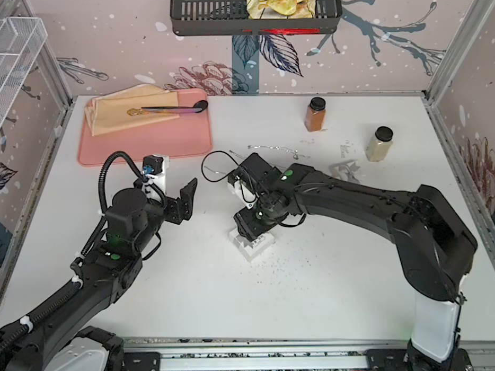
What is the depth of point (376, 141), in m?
1.01
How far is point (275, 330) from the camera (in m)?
0.81
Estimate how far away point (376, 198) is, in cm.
55.5
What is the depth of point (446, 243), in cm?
51.5
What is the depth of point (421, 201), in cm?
52.6
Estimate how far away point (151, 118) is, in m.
1.17
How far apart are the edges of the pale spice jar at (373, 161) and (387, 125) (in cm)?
11.0
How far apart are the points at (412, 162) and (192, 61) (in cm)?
69.8
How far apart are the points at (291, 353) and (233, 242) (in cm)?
25.0
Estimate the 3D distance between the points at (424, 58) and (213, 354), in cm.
100.1
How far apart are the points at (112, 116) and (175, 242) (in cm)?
46.6
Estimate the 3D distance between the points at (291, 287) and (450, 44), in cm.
82.4
